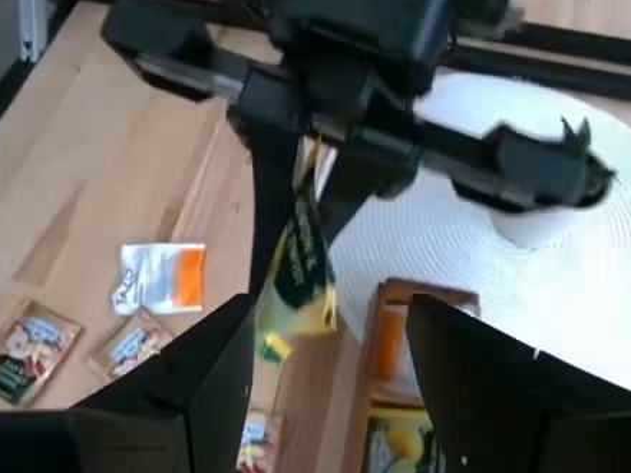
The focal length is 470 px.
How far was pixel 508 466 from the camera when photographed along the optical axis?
0.222 feet

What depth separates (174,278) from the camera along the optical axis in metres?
0.407

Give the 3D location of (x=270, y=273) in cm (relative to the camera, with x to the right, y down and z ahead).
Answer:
(-1.6, 1.3, 16.0)

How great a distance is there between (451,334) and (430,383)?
0.015m

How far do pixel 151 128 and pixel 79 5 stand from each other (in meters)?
0.222

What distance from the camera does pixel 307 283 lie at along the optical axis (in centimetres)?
14.7

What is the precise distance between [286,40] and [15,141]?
0.435 m

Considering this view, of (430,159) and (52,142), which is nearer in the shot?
(430,159)

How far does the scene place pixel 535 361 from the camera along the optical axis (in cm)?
7.2

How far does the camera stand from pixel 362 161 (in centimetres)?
17.1

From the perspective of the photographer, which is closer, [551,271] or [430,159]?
[430,159]

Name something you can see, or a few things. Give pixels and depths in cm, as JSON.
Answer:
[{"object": "box", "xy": [403, 446], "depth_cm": 32.1}]

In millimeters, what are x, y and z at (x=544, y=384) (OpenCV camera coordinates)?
(31, 20, 65)

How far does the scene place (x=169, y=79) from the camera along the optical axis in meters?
0.201

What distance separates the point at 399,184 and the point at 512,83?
1.373 feet

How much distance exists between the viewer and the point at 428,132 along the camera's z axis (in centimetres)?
17.7

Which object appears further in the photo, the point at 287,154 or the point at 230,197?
the point at 230,197

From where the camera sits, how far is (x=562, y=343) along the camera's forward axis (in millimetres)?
401
